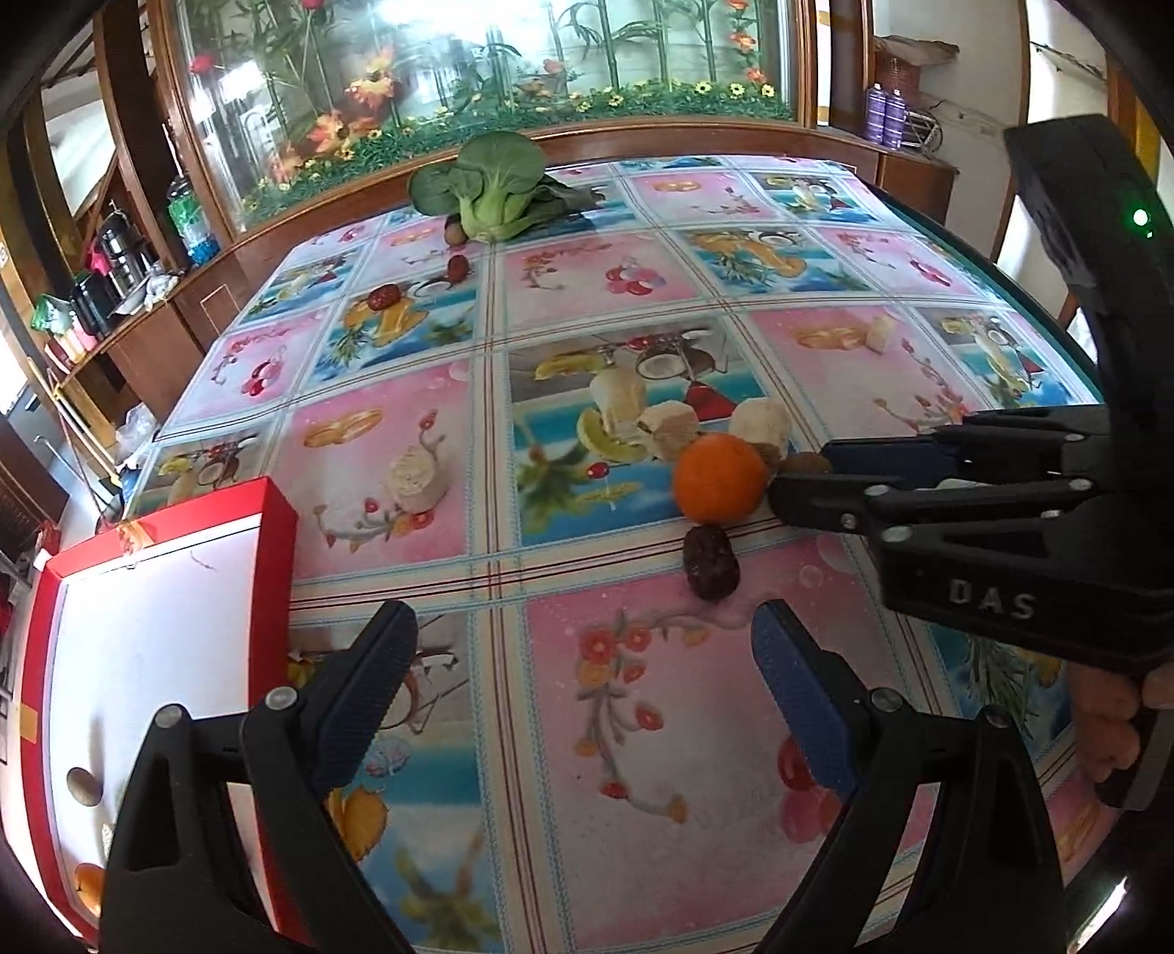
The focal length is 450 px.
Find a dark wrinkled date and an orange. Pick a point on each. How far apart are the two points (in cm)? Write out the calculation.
Dark wrinkled date: at (711, 564), depth: about 14.3 cm
Orange: at (719, 478), depth: about 14.8 cm
Offset in the image plane: about 2.9 cm
Depth offset = 14.8 - 14.3 = 0.5 cm
Total distance = sqrt(offset in the image plane^2 + depth offset^2) = sqrt(2.9^2 + 0.5^2) = 2.9 cm
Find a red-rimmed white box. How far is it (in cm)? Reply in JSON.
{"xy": [202, 604], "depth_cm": 15.9}
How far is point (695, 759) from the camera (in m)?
0.117
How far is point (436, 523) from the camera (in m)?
0.183
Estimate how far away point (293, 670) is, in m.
0.145
